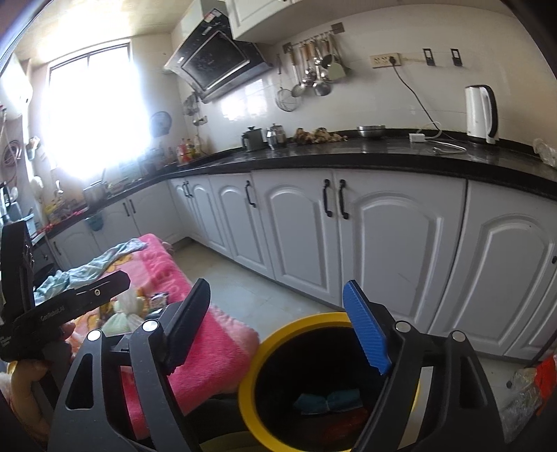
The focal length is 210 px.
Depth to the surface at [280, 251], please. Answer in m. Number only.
0.991

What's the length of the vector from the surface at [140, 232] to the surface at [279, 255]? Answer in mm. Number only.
1349

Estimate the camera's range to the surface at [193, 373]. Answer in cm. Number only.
23.4

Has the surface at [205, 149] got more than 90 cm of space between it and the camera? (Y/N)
Y

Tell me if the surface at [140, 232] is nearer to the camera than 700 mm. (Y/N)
N

